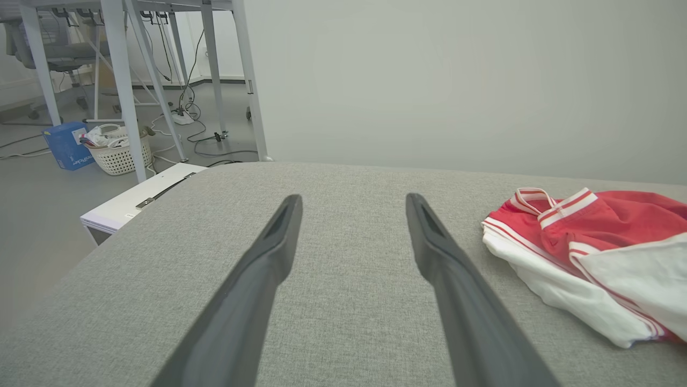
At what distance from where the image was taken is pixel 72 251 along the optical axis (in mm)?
780

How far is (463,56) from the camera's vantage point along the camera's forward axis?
21.27 inches

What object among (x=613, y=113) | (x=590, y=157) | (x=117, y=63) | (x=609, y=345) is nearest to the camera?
(x=609, y=345)

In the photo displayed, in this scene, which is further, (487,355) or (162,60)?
(162,60)

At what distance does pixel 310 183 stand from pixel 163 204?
216 millimetres

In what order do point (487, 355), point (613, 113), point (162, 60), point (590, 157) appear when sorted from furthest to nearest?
point (162, 60) > point (590, 157) > point (613, 113) > point (487, 355)

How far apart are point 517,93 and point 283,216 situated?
0.646 metres

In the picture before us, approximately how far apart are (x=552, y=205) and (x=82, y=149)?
1764 mm

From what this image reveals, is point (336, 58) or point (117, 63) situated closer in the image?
point (336, 58)

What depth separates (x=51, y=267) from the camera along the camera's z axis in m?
0.724

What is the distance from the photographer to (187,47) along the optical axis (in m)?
2.366

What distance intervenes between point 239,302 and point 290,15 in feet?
2.107

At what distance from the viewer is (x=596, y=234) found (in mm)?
228

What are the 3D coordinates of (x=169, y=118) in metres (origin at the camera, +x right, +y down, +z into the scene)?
(-0.802, -0.305, 1.191)

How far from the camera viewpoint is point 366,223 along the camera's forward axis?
0.312 m

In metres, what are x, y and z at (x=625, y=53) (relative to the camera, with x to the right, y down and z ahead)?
(0.555, -0.257, 0.480)

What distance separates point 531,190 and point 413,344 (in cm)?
23.7

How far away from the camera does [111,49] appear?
0.786 meters

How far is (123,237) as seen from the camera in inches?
12.56

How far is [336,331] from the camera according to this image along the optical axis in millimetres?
205

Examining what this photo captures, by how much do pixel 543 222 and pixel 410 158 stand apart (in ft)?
1.421

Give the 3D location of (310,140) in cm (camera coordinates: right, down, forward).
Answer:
(-8.7, -12.0, 70.7)

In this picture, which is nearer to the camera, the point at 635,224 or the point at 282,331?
the point at 282,331
